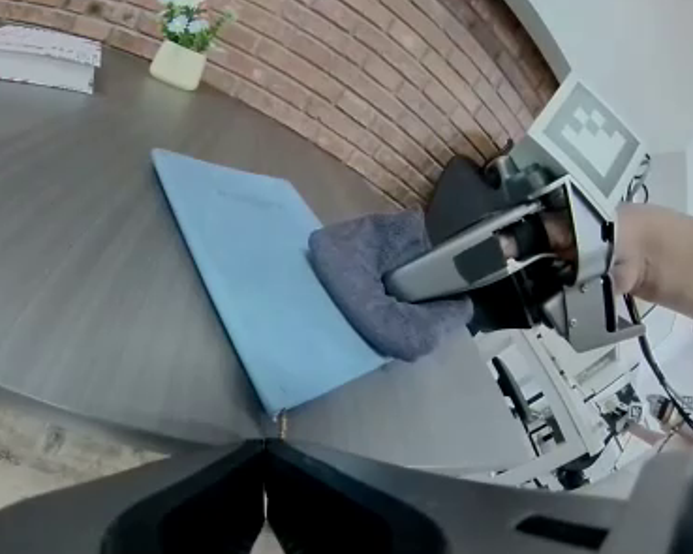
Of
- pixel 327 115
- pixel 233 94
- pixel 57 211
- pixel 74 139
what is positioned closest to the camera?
pixel 57 211

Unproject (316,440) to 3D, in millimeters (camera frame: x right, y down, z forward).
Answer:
(-10, 72, 114)

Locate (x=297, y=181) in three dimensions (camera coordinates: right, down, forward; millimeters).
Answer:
(-63, -135, 387)

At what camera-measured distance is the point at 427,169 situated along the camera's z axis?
3.035 ft

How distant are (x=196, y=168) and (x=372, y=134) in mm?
717

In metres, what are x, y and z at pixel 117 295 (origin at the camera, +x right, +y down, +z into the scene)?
(-0.094, 0.006, 0.091)

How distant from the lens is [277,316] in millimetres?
143

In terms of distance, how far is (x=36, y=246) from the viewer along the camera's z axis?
0.245 feet

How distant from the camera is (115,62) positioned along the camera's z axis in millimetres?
356

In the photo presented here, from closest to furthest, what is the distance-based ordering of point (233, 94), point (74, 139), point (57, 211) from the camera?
point (57, 211) → point (74, 139) → point (233, 94)

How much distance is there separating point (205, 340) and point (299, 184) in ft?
1.008

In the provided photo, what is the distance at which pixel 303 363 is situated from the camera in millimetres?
132

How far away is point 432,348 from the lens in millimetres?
179

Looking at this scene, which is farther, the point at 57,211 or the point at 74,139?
the point at 74,139

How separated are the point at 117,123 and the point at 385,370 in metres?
0.322

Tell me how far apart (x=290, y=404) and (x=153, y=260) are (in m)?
0.098

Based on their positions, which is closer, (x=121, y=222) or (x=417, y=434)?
(x=121, y=222)

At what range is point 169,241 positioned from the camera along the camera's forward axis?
136 millimetres

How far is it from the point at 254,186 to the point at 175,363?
0.194 metres

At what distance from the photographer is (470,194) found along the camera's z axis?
854 mm

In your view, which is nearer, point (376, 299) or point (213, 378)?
point (213, 378)

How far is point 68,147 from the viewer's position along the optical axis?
0.129 meters

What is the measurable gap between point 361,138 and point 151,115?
0.648 metres
